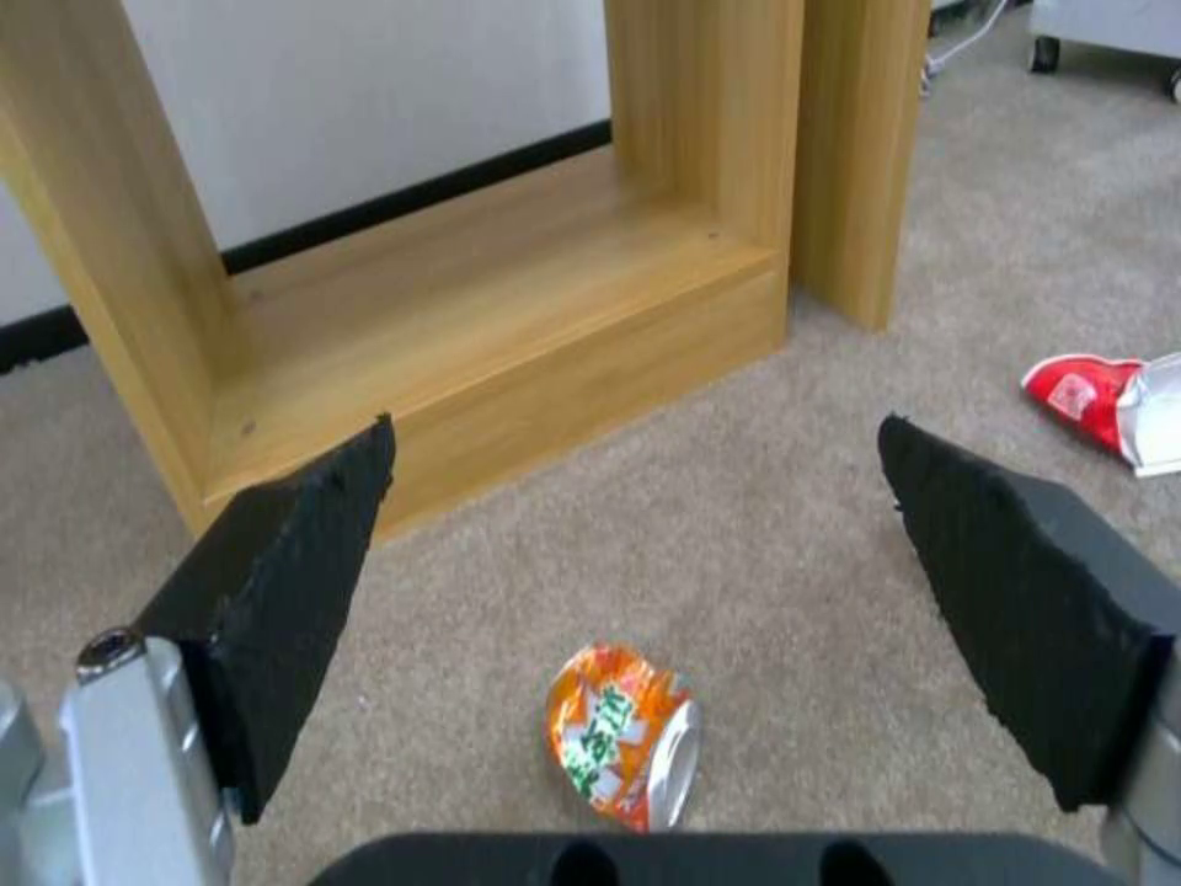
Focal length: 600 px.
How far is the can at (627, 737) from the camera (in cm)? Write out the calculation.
Actual span ~ 9.6 cm
Opposite edges: (546, 707), (698, 764)
Apparent span = sqrt((698 - 546)**2 + (764 - 707)**2) = 162 px
Distance from the camera = focal length * actual span / apparent span = 600 * 9.6 / 162 = 35.6 cm
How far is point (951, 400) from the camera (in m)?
0.559
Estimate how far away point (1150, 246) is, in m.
0.687
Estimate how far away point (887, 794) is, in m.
0.350
